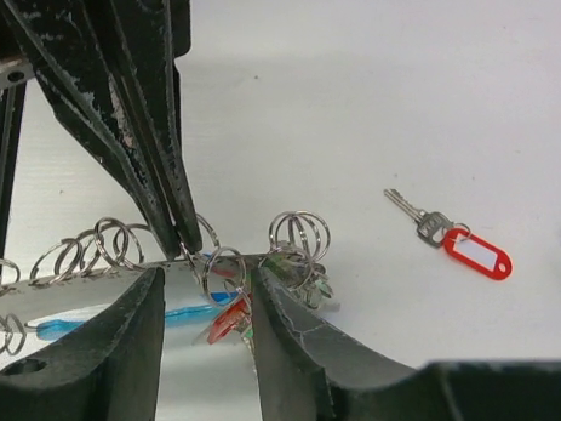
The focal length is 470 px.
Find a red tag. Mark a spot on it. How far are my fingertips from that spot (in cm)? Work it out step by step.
Where the fingertips would meet: at (208, 276), depth ≈ 14.9 cm
Red tag: at (463, 245), depth ≈ 31.5 cm
Ahead = object depth − fingertip depth = 31.5 − 14.9 = 16.6 cm
Right of the fingertips ≈ 16.9 cm
Down from the fingertips ≈ -0.1 cm
Total distance = √(ahead² + right² + down²) = √(16.6² + 16.9² + (-0.1)²) = 23.7 cm
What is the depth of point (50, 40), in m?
0.121
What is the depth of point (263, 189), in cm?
32.6
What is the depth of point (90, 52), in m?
0.126
